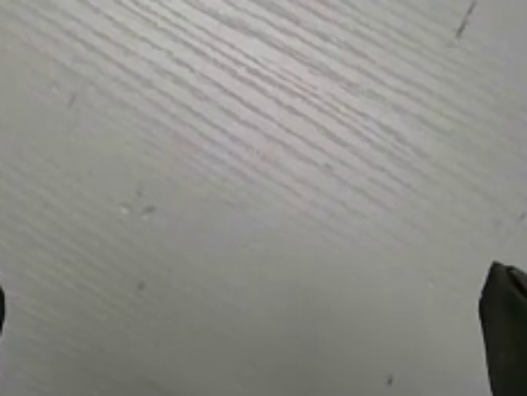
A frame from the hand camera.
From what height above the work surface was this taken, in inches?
Approximately 10.8 inches.
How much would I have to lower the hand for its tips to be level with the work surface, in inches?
Approximately 4.9 inches.
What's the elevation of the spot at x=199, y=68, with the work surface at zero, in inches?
Approximately 0.0 inches.
